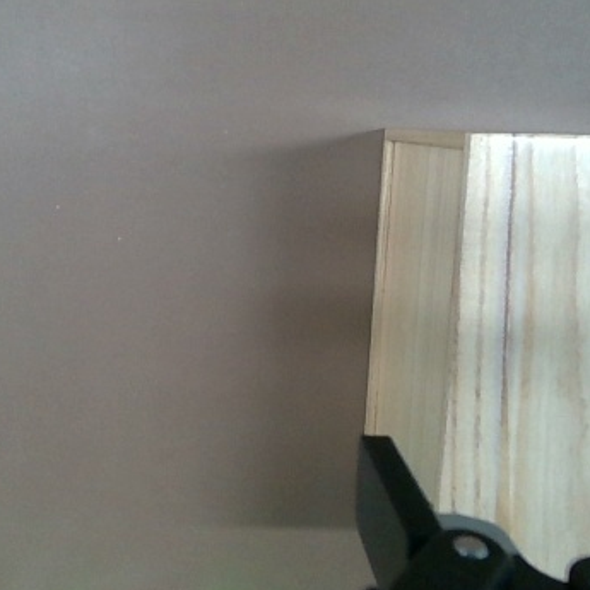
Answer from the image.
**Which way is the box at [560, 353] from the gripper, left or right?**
right

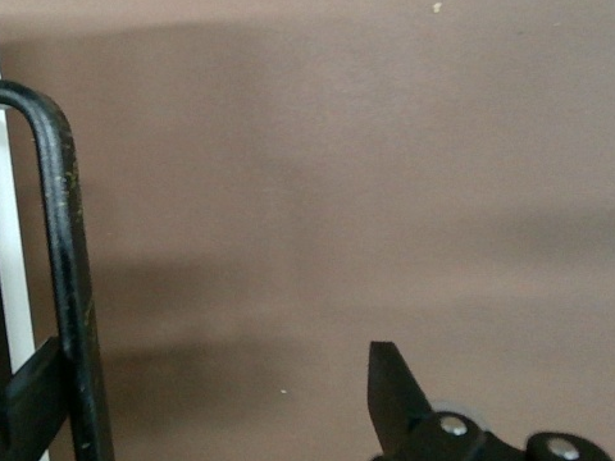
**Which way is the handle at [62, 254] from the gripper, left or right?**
left

